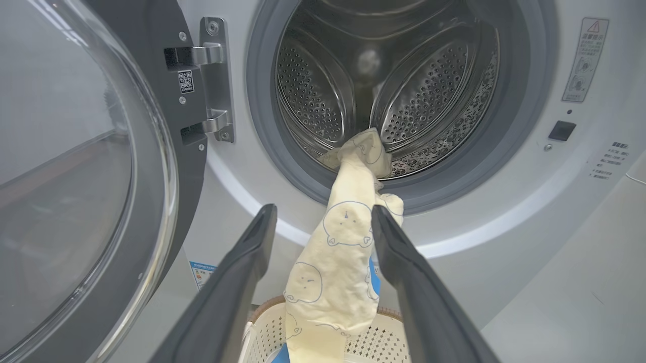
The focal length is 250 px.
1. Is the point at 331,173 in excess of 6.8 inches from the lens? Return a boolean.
True
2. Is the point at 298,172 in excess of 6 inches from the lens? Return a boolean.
True
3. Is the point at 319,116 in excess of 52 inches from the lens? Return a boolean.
False
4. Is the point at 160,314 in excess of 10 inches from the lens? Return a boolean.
True
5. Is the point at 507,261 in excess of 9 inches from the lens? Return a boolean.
True
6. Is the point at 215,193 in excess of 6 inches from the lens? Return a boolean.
True
